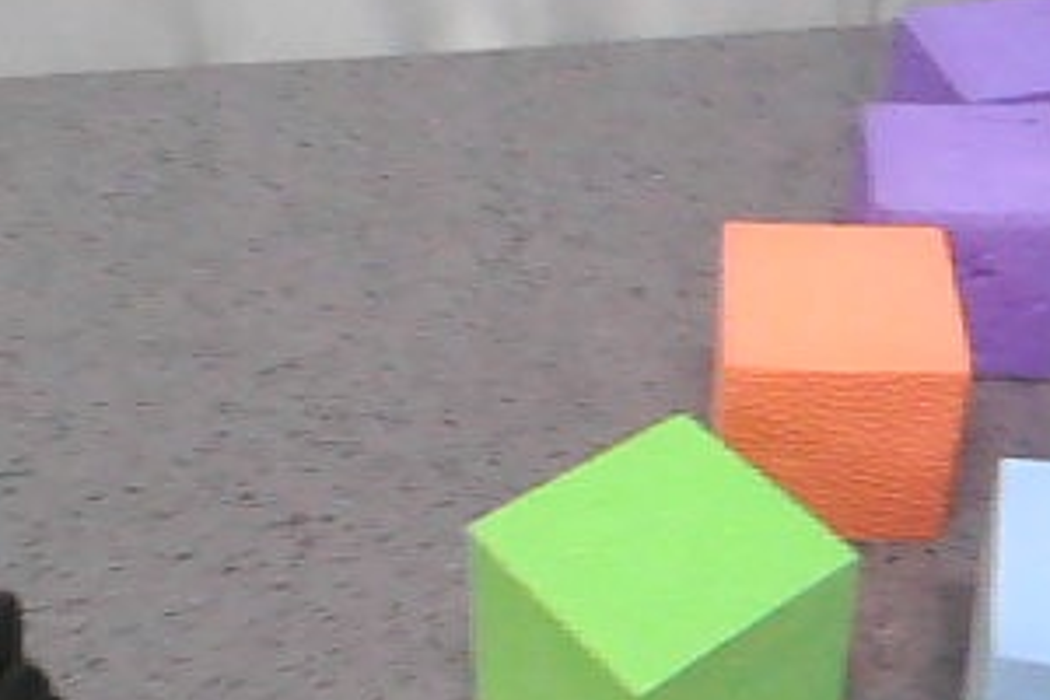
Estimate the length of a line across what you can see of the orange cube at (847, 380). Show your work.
True size ≈ 6.2 cm
Edge pixels: (715, 377), (971, 383)
Size in pixels = sqrt((971 - 715)^2 + (383 - 377)^2) = 256 px
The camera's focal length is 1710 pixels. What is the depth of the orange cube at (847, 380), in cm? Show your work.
Depth = focal length * true size / size in pixels = 1710 * 6.2 / 256 = 41.4 cm
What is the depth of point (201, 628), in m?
0.426
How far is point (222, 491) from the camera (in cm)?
46.4
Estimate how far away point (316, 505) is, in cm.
46.0
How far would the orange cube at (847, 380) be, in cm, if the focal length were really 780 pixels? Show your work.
Depth = focal length * true size / size in pixels = 780 * 6.2 / 256 = 18.9 cm
